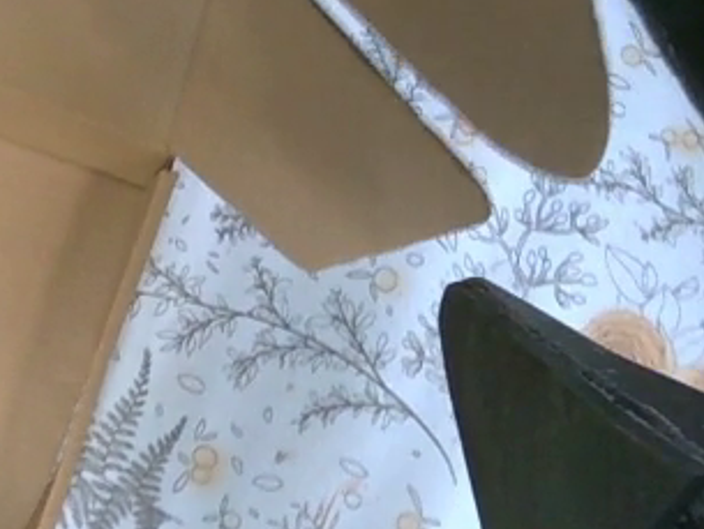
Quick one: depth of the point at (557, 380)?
110 millimetres
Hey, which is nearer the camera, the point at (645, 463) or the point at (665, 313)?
The point at (645, 463)
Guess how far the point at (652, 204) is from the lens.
412 millimetres
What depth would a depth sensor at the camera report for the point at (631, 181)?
410 millimetres
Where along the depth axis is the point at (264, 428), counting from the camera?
371 millimetres
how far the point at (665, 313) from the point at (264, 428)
162 millimetres
